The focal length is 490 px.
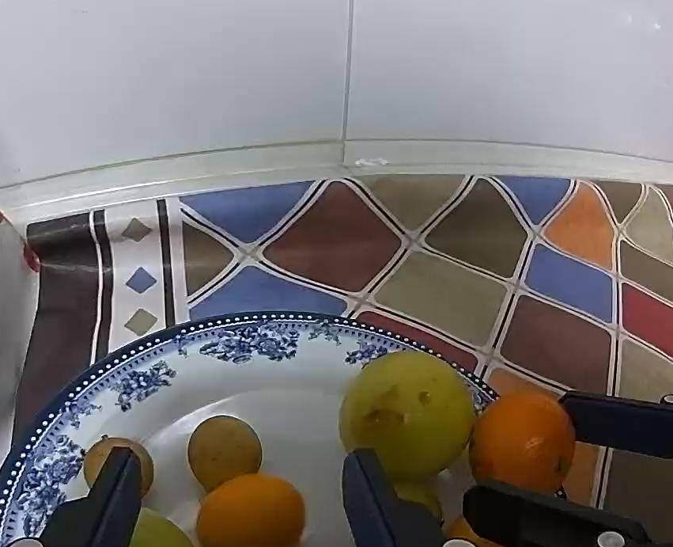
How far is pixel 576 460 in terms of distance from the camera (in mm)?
195

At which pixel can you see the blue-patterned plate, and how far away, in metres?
(122, 388), 0.187 metres

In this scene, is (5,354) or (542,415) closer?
(542,415)

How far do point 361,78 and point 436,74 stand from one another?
55 mm

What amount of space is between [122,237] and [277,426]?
14.1cm

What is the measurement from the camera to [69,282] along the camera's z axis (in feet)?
0.807

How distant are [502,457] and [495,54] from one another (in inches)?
10.74

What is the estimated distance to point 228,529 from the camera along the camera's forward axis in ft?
0.416

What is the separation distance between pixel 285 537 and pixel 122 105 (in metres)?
0.232

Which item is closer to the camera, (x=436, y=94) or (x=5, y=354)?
(x=5, y=354)

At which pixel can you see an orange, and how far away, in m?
[250, 520], 0.129 m

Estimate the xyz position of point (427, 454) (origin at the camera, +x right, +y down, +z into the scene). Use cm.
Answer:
(3.2, 5.9, 15.2)

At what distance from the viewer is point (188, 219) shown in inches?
10.25

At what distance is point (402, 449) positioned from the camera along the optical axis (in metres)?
0.151

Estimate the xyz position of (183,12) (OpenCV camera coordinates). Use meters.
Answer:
(-0.074, -0.143, 0.226)

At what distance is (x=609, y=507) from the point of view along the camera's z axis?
0.175 meters

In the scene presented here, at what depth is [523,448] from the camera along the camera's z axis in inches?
5.76

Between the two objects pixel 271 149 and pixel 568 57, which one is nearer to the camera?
pixel 271 149

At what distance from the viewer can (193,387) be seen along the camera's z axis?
0.647 ft
